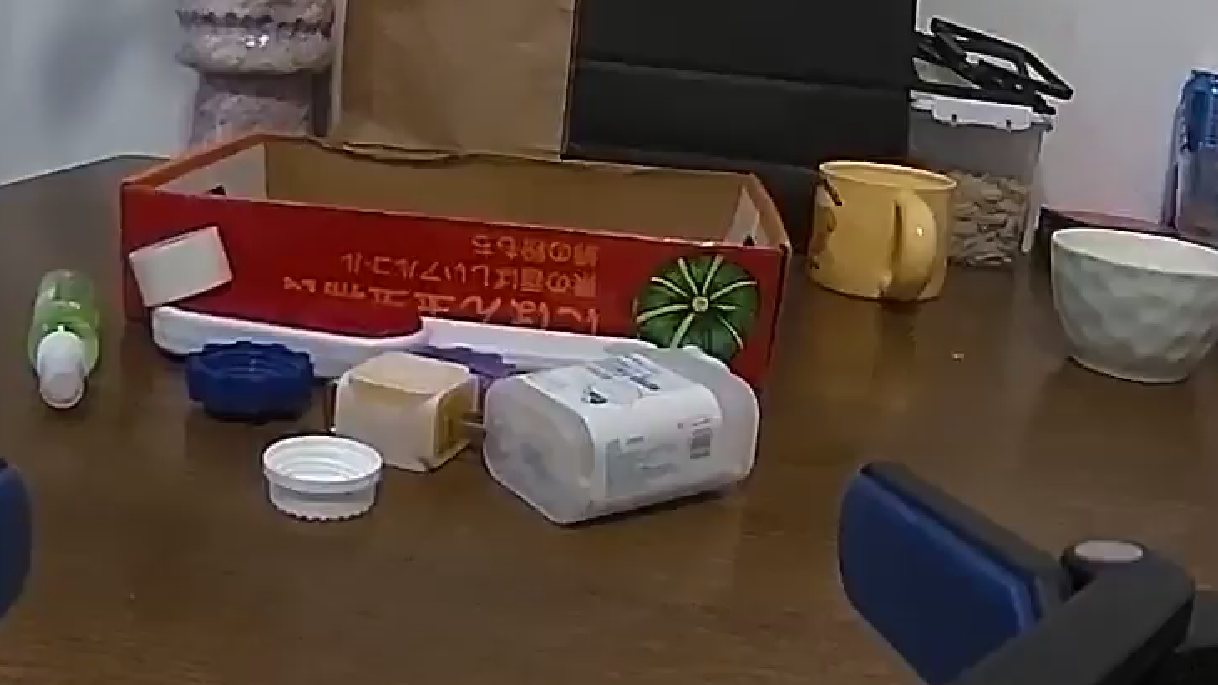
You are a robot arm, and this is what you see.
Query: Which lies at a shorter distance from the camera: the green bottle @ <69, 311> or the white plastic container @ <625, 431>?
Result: The white plastic container
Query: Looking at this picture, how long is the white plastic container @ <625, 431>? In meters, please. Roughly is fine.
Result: 0.10m
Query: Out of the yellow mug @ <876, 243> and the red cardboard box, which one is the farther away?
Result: The yellow mug
